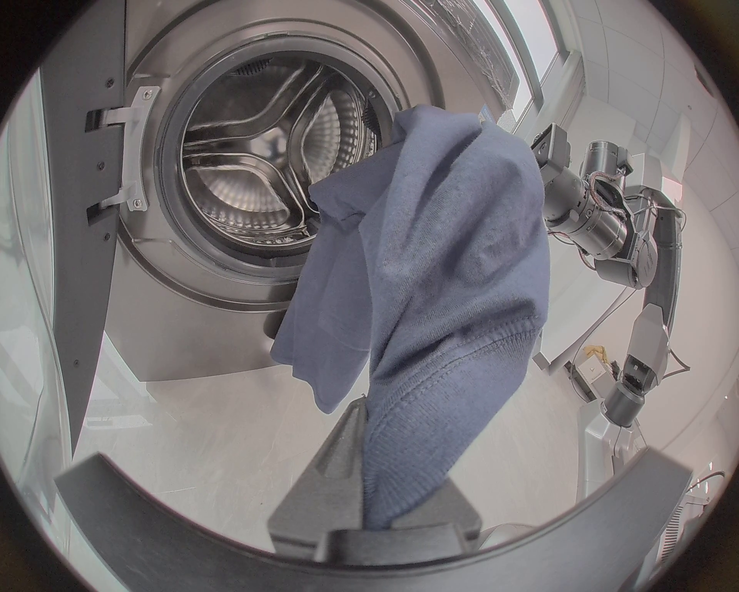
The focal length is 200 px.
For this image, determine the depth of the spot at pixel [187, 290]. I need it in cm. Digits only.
22.3
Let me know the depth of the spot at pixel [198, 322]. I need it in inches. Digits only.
10.4
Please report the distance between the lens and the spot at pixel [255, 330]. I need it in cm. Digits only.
34.8
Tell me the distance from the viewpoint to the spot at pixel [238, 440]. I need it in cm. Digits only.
31.8
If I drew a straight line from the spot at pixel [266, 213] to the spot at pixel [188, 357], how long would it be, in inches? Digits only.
15.5
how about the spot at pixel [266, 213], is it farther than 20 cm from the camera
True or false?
true
